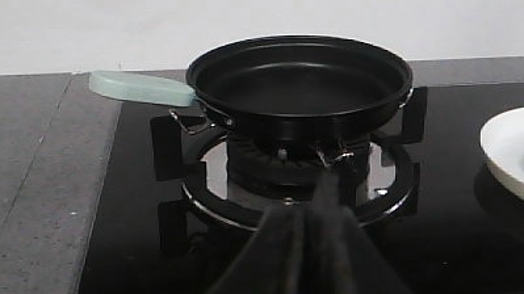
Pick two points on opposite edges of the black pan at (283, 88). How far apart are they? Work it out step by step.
Actual size ~ 20.6 cm
Edges: (92, 77), (408, 95)
Apparent size = sqrt((408 - 92)**2 + (95 - 77)**2) = 317 px
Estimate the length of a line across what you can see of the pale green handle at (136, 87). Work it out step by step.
Actual size ~ 6.4 cm
Edges: (89, 82), (194, 95)
Apparent size = sqrt((194 - 89)**2 + (95 - 82)**2) = 106 px
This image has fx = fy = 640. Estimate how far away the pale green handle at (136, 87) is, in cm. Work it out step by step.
Distance from the camera = focal length * actual size / apparent size = 640 * 6.4 / 106 = 38.6 cm
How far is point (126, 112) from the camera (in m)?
0.62
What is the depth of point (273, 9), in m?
0.73
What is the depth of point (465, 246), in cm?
42.5
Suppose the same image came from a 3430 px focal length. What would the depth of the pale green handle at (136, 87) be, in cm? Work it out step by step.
Distance from the camera = focal length * actual size / apparent size = 3430 * 6.4 / 106 = 207.1 cm
